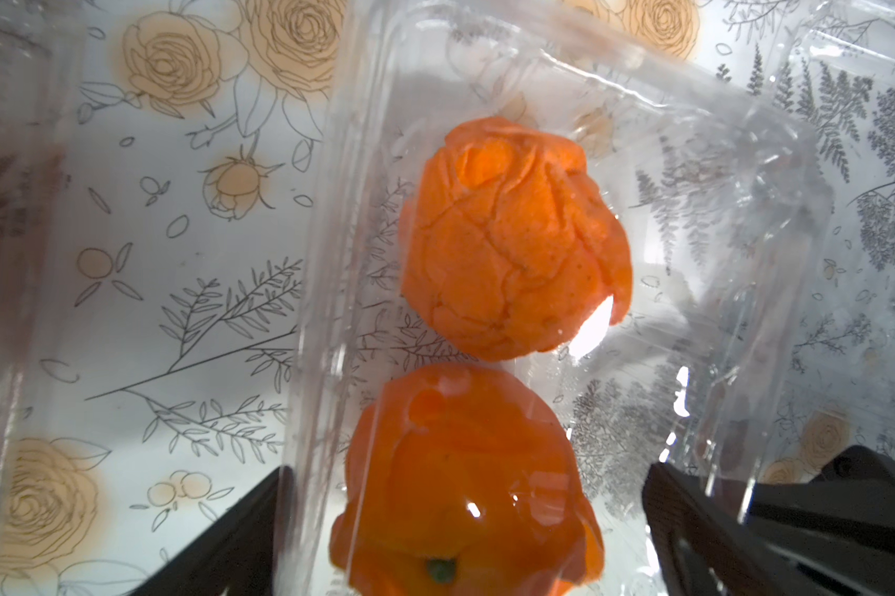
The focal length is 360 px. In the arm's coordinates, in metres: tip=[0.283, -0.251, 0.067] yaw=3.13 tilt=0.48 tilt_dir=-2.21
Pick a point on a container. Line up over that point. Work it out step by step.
Container: at (457, 49)
Spot straight below the gripper: (468, 479)
Gap right in the picture ≈ 0.012 m, ignoring height (the point only appears left of the landing spot because of the viewpoint)
Gap up in the picture ≈ 0.127 m
Picture right, in the arm's axes = (cos(yaw), sin(yaw)) = (cos(3.13), sin(3.13)) = (-1.000, 0.012)
Picture up, in the arm's axes = (-sin(yaw), cos(yaw)) = (-0.012, -1.000)
Move = gap right × picture right + gap up × picture up = 0.012 × (-1.000, 0.012) + 0.127 × (-0.012, -1.000) = (-0.014, -0.127) m
Target = tip + move = (0.283, -0.251) + (-0.014, -0.127) = (0.269, -0.378) m
Length of the move = √((-0.014)² + (-0.127)²) = 0.128 m
Lined up before moving (within 0.02 m)? 0.128 ≥ 0.02, so no
